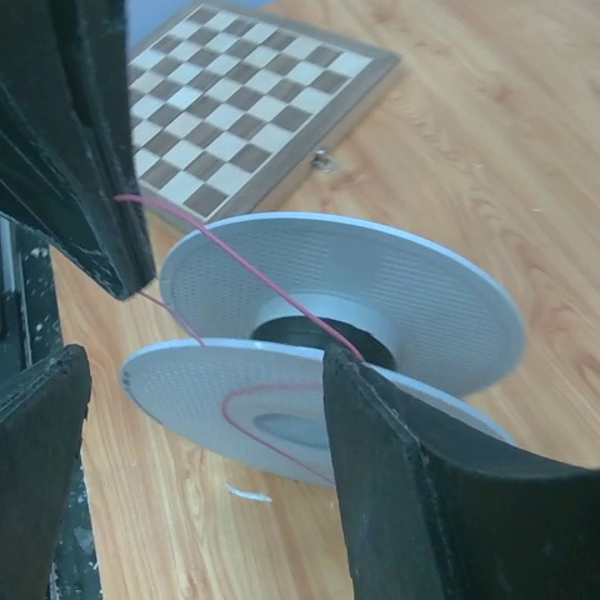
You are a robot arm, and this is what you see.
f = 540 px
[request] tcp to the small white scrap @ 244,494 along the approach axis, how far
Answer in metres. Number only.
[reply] 0.048
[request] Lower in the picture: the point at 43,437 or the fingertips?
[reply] the point at 43,437
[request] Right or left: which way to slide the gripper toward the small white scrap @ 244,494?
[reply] right
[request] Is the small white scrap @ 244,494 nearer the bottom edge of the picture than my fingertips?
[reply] yes
